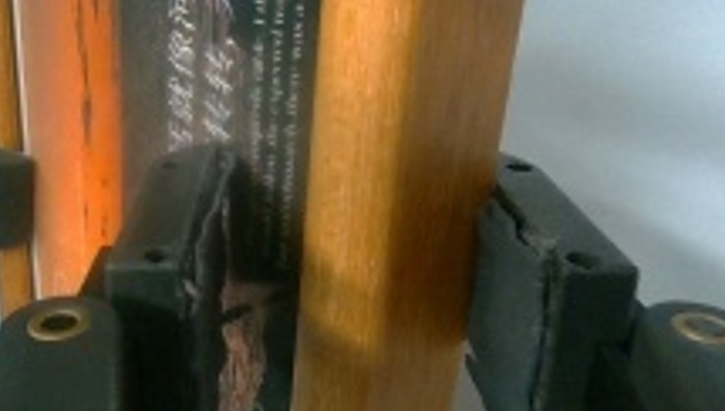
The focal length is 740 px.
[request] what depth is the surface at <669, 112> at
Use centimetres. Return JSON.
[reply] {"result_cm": 17.1}
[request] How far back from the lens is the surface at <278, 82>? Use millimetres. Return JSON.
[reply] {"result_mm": 87}
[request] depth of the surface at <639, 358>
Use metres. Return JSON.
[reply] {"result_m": 0.073}
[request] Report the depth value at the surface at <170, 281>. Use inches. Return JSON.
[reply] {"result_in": 2.8}
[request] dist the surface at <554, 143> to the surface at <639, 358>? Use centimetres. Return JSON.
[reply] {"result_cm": 11.3}
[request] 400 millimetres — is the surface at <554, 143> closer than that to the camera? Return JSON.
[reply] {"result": true}
